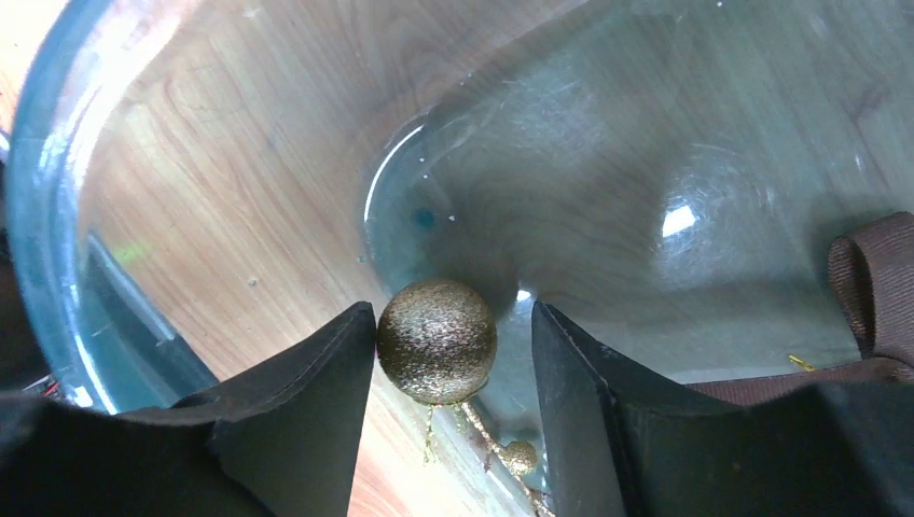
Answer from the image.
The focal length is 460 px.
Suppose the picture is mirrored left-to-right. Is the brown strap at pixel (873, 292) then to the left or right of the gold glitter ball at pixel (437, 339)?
left
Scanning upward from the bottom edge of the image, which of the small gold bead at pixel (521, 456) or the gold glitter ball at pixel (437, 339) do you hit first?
the small gold bead
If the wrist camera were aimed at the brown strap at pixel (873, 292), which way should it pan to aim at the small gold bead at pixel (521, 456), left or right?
left
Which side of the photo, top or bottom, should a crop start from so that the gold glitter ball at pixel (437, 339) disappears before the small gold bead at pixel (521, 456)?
top
